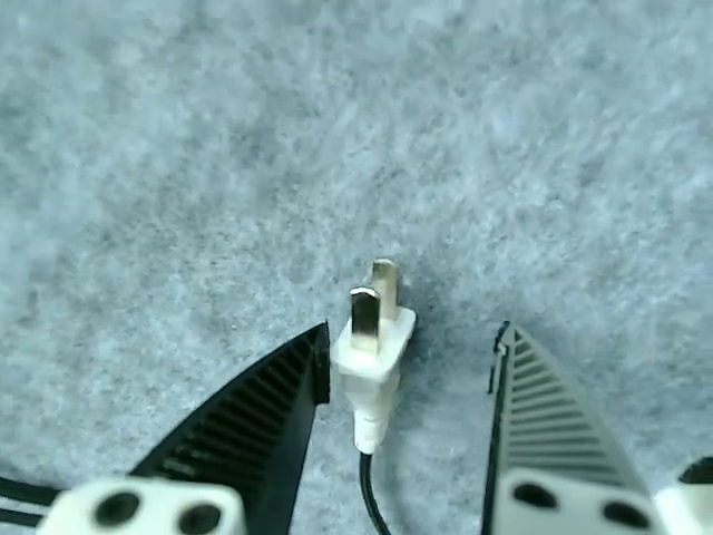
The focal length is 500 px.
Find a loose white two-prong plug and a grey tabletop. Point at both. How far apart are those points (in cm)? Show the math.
Loose white two-prong plug: at (374, 354), depth: about 11.8 cm
Grey tabletop: at (168, 134), depth: about 10.8 cm
Gap across the image: about 6.6 cm
Depth gap = 11.8 - 10.8 = 1.0 cm
Straight-line distance = sqrt(gap across the image^2 + depth gap^2) = sqrt(6.6^2 + 1.0^2) = 6.7 cm
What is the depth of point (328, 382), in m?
0.125
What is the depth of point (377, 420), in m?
0.134
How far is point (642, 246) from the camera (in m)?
0.115
